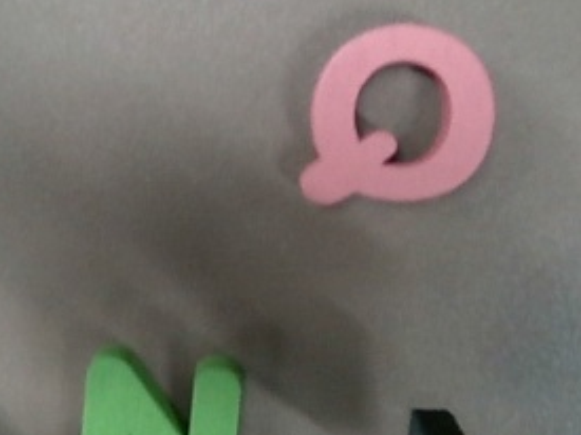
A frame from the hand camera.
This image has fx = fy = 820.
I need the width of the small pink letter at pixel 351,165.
3.3 centimetres
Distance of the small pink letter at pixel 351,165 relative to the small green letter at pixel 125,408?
6.2 centimetres
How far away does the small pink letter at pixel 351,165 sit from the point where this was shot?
15.0 centimetres
